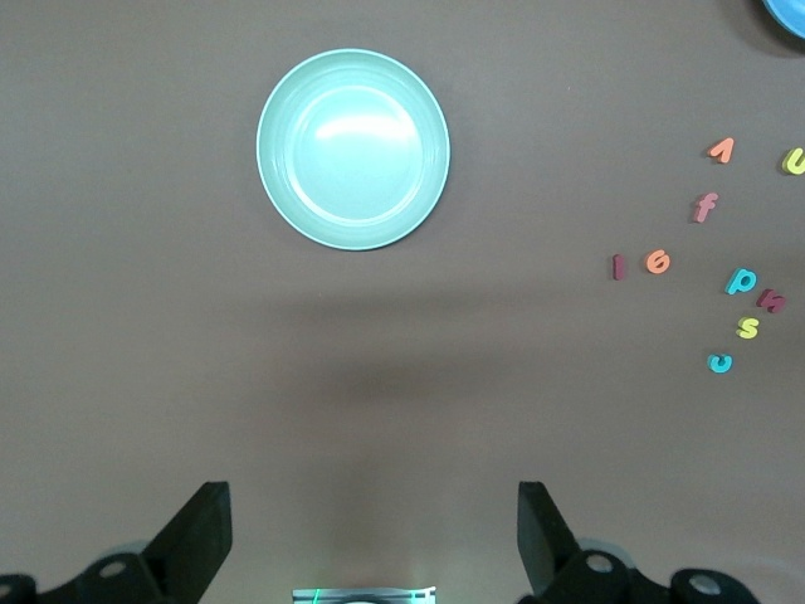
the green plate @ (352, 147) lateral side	Left
